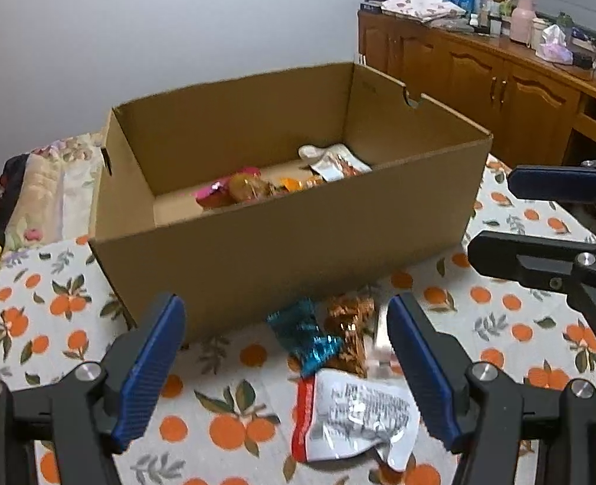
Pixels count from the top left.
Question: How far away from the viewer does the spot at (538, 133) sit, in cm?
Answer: 116.9 cm.

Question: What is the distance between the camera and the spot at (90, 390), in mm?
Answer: 66 mm.

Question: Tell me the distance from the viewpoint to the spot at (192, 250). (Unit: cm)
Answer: 20.6 cm.

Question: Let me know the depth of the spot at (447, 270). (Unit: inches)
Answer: 12.5 in.

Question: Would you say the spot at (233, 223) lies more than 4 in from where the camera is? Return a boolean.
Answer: True

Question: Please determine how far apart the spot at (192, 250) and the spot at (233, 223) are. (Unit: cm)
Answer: 3.0 cm.

